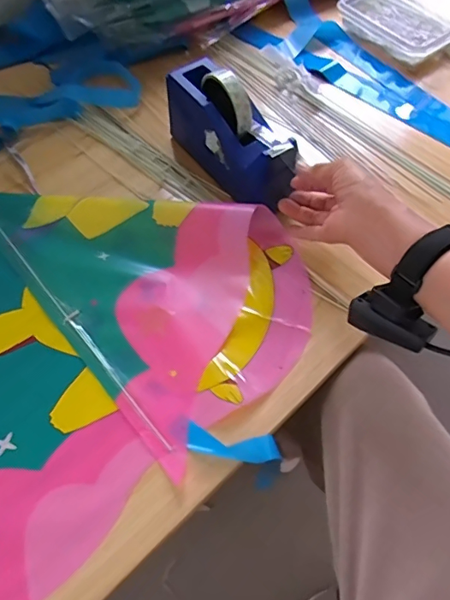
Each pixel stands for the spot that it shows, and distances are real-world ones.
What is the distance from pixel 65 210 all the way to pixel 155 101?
9.62 inches

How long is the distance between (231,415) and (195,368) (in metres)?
0.062

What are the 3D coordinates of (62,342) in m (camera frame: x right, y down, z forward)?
(-0.178, 0.046, 0.526)

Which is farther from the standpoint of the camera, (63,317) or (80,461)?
(63,317)

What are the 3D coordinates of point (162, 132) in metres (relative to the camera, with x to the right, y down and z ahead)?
(-0.088, -0.237, 0.684)

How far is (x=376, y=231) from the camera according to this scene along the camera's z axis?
425mm

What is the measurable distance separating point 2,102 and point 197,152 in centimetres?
31.5

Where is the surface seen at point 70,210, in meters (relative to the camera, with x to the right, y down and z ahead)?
(-0.191, -0.111, 0.596)

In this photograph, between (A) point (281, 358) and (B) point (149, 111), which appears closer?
(A) point (281, 358)

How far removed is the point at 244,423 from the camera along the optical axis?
0.484 metres

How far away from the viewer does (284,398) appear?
0.499 meters

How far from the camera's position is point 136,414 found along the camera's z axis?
1.588 feet

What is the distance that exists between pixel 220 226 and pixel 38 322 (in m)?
0.234

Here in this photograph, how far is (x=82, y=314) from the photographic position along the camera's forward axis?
1.763 ft

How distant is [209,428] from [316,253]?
0.779 feet

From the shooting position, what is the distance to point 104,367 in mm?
509

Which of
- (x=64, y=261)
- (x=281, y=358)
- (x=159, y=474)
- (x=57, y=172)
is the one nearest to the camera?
(x=159, y=474)

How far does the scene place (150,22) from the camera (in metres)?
0.756

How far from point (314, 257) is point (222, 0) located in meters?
0.490

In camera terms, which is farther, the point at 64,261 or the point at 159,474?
the point at 64,261

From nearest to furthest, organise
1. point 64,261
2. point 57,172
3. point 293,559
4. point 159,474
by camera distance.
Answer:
point 159,474 < point 64,261 < point 57,172 < point 293,559

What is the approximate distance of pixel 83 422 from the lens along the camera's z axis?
0.484 metres

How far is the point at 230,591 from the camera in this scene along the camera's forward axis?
86.0cm
